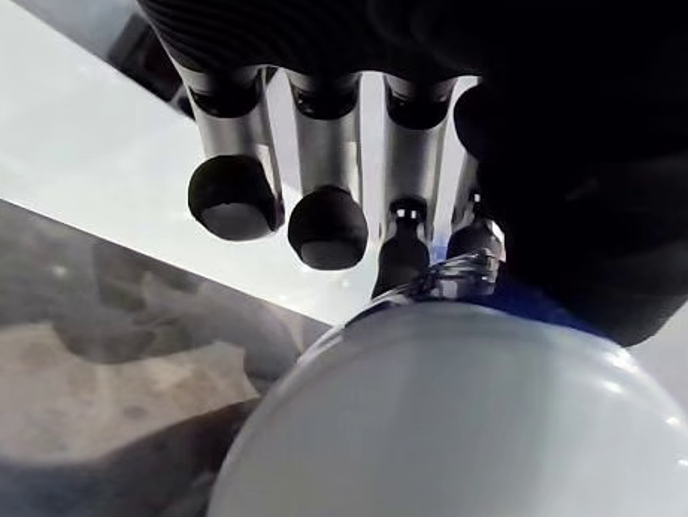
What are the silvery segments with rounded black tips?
They are the fingers of a robotic hand.

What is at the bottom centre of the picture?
A pale, rounded, shiny object

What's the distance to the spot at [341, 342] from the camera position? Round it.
about 5 cm

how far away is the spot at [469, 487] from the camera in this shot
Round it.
about 5 cm

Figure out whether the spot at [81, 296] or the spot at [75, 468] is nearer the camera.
the spot at [75, 468]

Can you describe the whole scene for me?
A robotic hand with silvery fingers and black tips reaches down from the top of the view, next to a large, pale, rounded object with a shiny surface. Behind them is a bright white surface, with a mottled grey and tan area on the left.

